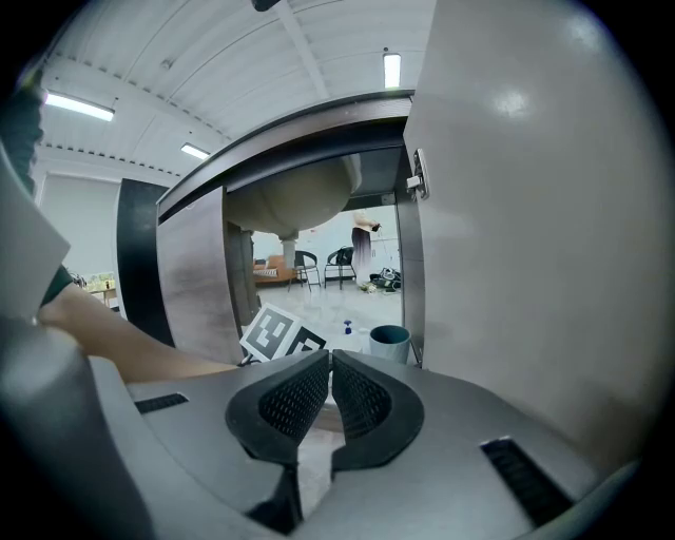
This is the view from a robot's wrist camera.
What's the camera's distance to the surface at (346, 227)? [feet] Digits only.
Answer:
10.7
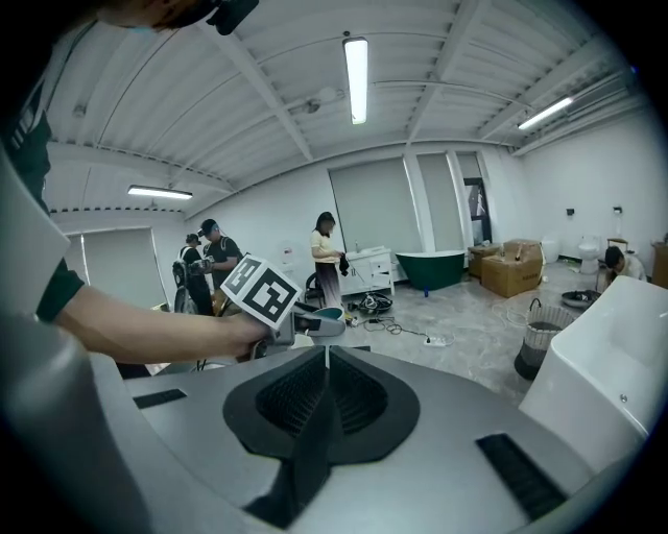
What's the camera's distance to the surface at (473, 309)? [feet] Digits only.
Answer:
4.9
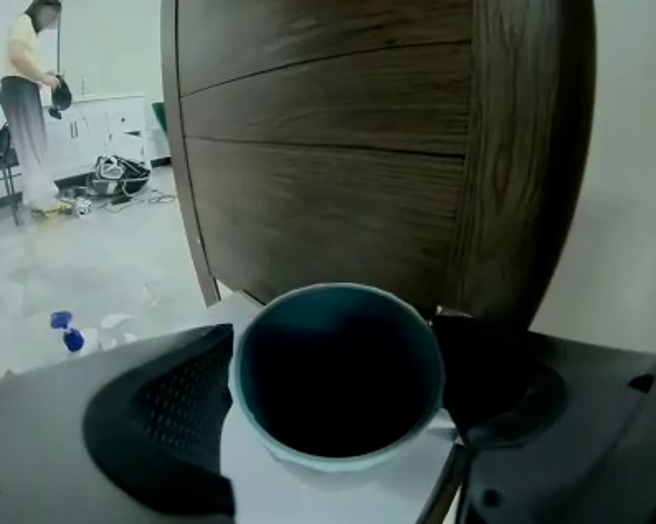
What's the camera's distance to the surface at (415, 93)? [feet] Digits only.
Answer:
0.3
